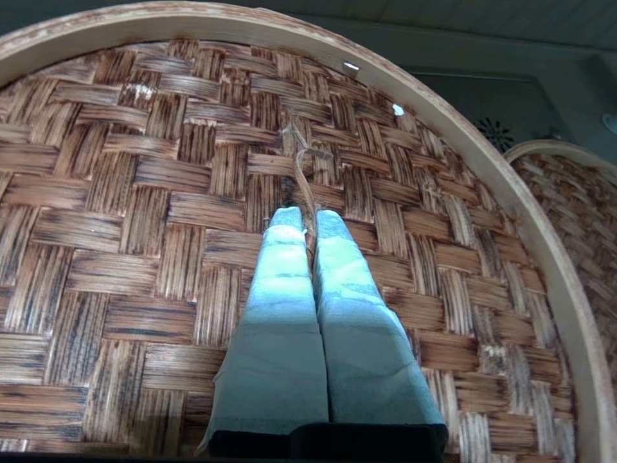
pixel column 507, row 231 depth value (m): 0.188
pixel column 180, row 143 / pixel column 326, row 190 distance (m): 0.058
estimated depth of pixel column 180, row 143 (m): 0.149
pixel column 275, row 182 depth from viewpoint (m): 0.153
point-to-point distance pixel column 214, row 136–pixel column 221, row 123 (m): 0.006
